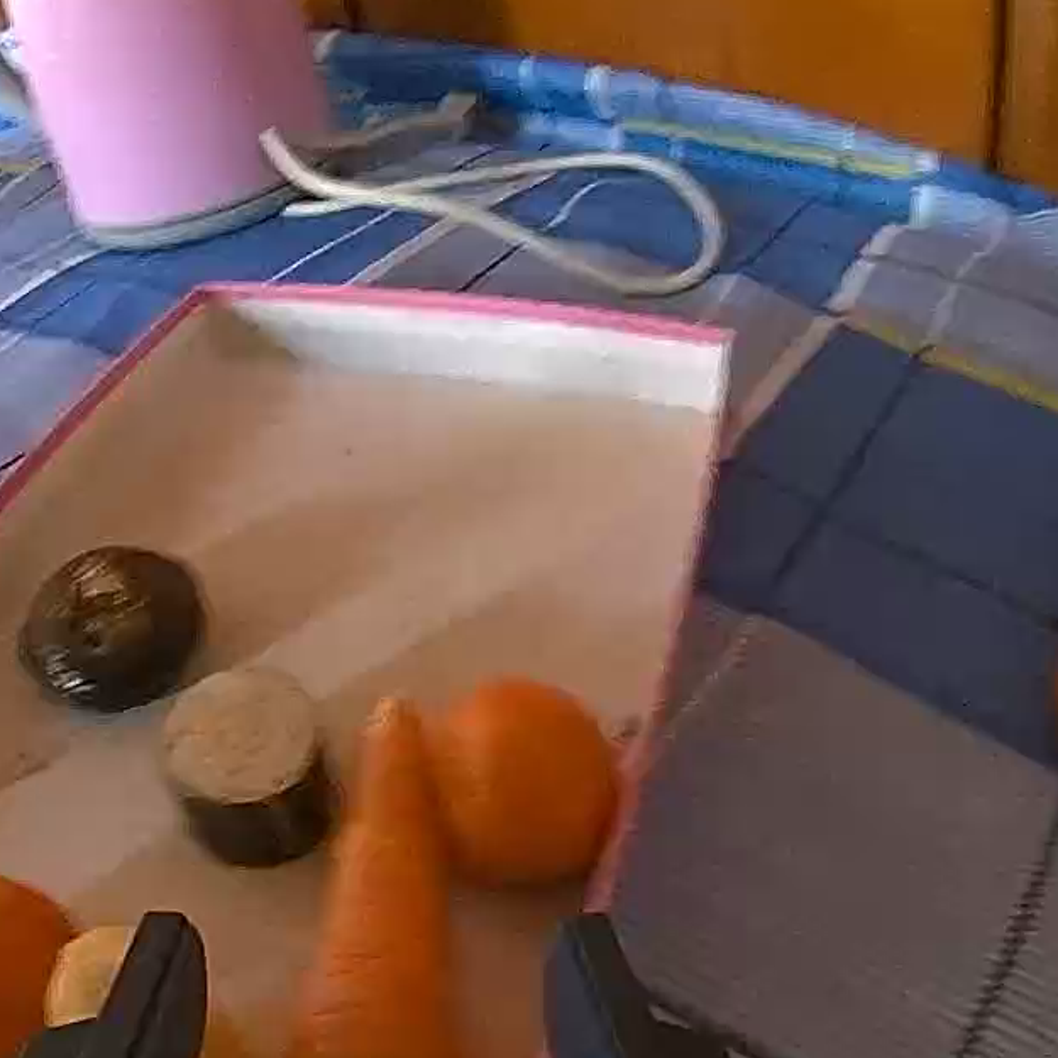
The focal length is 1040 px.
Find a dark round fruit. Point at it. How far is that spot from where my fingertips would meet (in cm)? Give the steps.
Where the fingertips would meet: pixel (382, 948), depth: about 12.9 cm
Dark round fruit: pixel (112, 627), depth: about 24.8 cm
Forward = object depth - fingertip depth = 24.8 - 12.9 = 11.9 cm
Right of the fingertips: about -6.5 cm
Down from the fingertips: about -4.5 cm
Total distance = sqrt(forward^2 + right^2 + down^2) = sqrt(11.9^2 + (-6.5)^2 + (-4.5)^2) = 14.3 cm
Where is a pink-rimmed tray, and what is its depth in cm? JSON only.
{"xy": [564, 363], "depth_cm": 32.0}
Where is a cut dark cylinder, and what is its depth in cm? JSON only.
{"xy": [247, 764], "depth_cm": 21.1}
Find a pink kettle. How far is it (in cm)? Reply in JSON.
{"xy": [149, 5], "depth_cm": 39.3}
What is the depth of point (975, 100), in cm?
37.2
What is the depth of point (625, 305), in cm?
36.6
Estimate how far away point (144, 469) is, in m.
0.330
